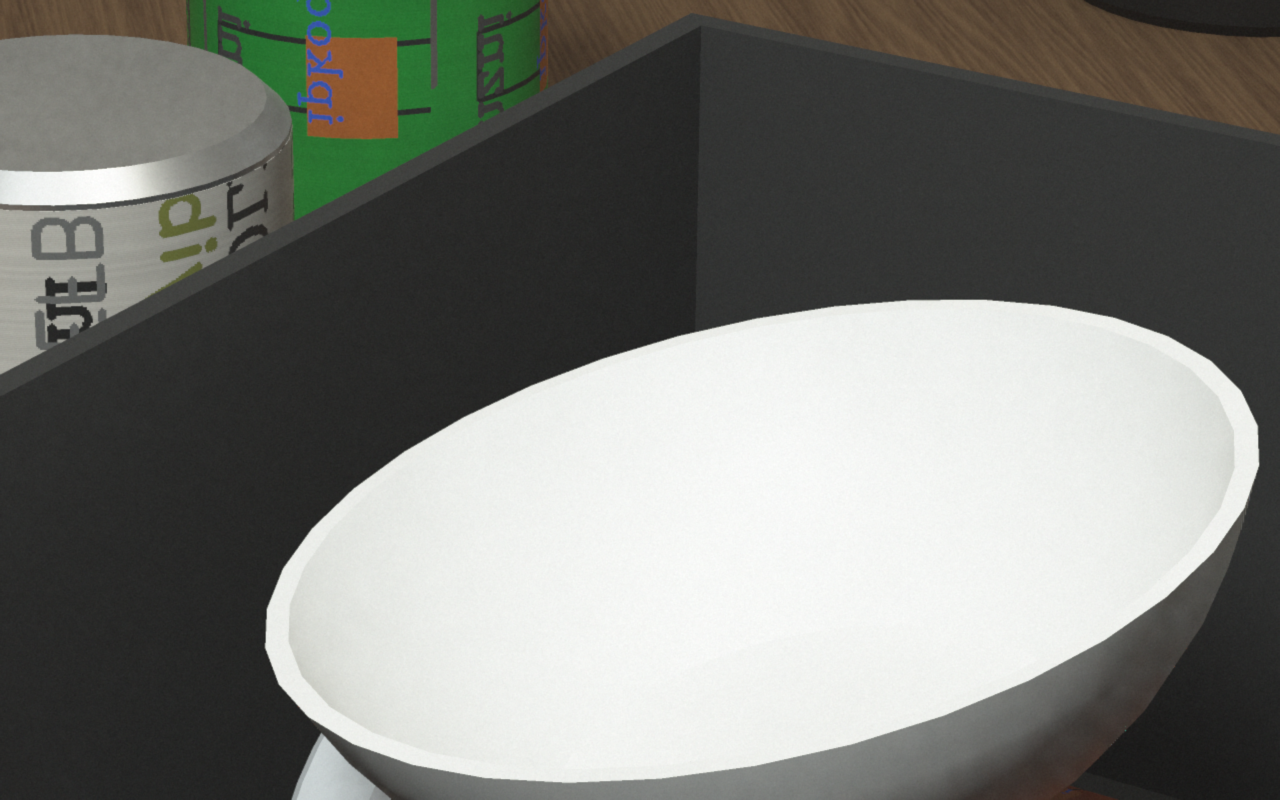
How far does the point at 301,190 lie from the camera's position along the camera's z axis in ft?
2.94

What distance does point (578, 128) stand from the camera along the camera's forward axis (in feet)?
2.28

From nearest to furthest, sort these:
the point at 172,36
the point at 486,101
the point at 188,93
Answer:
the point at 188,93 < the point at 486,101 < the point at 172,36

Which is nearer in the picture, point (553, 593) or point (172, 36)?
point (553, 593)

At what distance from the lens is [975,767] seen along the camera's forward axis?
51.2cm

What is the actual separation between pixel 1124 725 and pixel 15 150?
0.24m

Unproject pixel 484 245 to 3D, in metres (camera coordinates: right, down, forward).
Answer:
(-0.024, -0.024, 0.678)

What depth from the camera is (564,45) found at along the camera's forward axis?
1.08 meters

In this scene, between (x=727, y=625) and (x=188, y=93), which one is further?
(x=188, y=93)

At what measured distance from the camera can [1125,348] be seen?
1.922ft

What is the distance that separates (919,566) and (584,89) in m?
0.12

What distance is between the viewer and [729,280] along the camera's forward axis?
0.74 m

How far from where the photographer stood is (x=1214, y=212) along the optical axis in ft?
2.24

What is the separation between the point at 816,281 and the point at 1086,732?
21.5 centimetres

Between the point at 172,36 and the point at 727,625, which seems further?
the point at 172,36

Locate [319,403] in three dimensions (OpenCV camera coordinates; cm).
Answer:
(-4.7, 0.1, 64.7)

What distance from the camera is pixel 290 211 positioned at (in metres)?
0.72

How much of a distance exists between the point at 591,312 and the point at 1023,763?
8.26 inches

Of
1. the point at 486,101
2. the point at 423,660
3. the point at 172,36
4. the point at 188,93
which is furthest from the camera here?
the point at 172,36

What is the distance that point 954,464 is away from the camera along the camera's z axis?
606mm

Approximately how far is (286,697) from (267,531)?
2.9 cm

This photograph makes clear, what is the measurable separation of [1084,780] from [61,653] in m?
0.20

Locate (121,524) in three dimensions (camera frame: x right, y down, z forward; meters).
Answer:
(-0.072, 0.017, 0.610)
